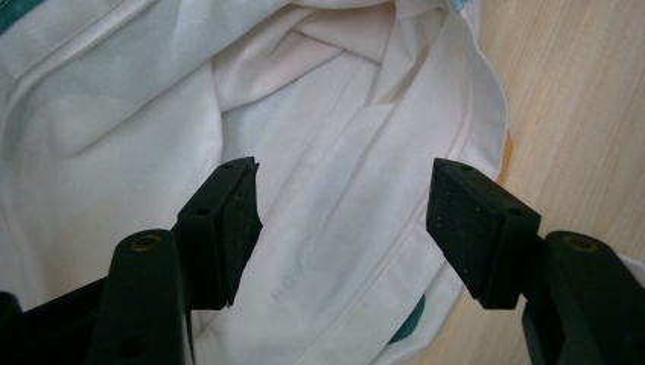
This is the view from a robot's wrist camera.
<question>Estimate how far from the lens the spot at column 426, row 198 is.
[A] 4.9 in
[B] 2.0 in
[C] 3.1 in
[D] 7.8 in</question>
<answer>D</answer>
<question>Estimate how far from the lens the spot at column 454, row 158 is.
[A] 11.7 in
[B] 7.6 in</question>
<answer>B</answer>
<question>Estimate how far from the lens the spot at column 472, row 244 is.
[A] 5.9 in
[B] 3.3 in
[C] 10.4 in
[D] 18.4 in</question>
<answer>B</answer>
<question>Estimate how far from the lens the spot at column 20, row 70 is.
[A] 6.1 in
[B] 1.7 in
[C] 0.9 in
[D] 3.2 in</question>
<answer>A</answer>
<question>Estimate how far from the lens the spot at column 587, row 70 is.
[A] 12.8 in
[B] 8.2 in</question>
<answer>B</answer>
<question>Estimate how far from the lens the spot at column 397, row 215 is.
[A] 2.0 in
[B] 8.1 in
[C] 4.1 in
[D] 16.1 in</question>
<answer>B</answer>
